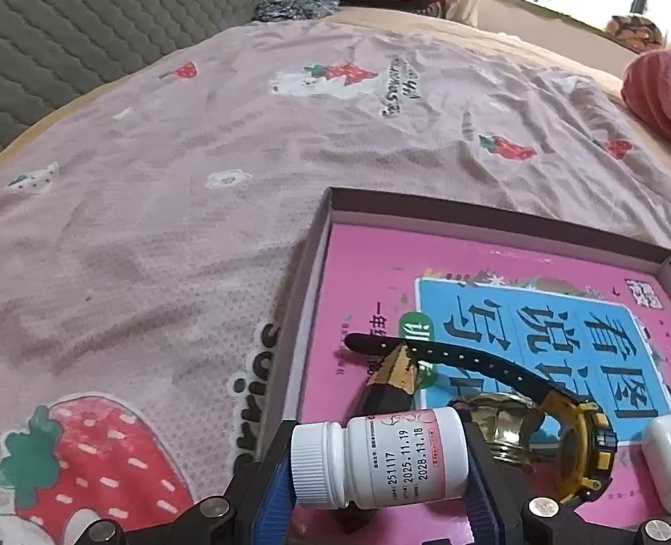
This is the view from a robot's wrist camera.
[request] Say the depth of the spot at <479, 473>. (in cm)
[reply] 8.5 centimetres
[request] Depth check: which is nearer the camera, the spot at <615, 299> or the spot at <437, 383>?
[reply] the spot at <437, 383>
[request] Where along the depth axis is the spot at <99, 320>, counting from the camera? (in cm)
[reply] 20.5 centimetres
[request] how far away is the spot at <97, 118> from the spot at <99, 320>
(in cm)
[reply] 35.5 centimetres
